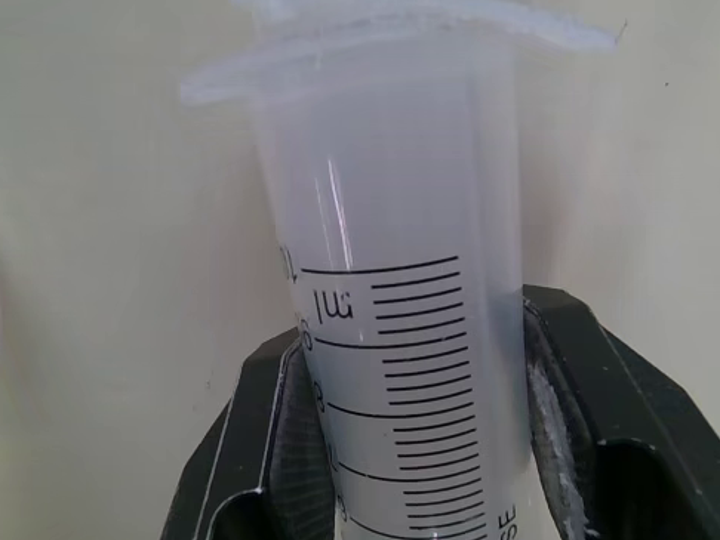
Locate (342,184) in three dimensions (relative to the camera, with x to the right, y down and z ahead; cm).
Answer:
(-0.2, -1.1, 7.3)

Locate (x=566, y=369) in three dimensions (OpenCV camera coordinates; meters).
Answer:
(0.024, 0.012, 0.068)

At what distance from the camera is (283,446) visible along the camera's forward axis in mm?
67

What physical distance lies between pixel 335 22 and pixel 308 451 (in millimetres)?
55

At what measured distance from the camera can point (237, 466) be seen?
0.064 meters

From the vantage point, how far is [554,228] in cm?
10.3

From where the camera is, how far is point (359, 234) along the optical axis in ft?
0.241

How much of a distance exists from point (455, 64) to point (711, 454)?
52 mm

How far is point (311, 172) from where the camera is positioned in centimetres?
7.5

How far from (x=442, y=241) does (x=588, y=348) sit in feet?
0.072

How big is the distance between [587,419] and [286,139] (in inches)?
1.94

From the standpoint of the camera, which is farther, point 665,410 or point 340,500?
point 340,500

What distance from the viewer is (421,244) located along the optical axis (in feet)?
0.238

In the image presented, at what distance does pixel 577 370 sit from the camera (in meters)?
0.067

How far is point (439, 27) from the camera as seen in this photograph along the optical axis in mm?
70

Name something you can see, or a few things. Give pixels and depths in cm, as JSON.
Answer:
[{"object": "syringe", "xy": [393, 369], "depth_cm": 7.6}]
